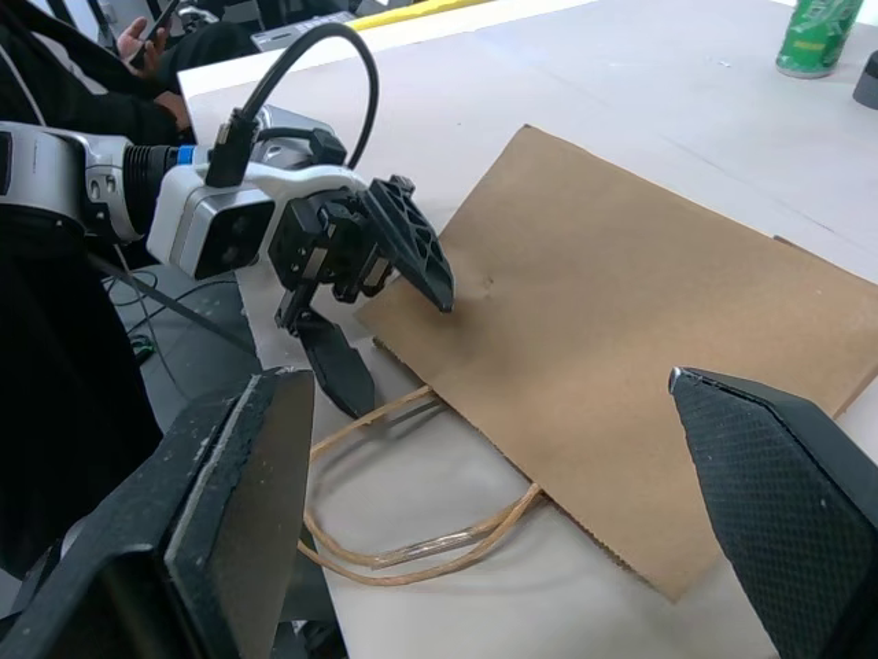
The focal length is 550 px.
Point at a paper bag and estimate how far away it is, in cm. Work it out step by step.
Pixel: (598, 280)
Edges: (514, 462), (728, 219)
Size in the image = √((728 − 514)² + (462 − 219)²) = 324 px
True size ≈ 14.0 cm
Depth = focal length × true size / size in the image = 550 × 14.0 / 324 = 23.8 cm
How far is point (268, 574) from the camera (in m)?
0.07
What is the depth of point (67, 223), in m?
0.30
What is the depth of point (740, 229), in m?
0.23
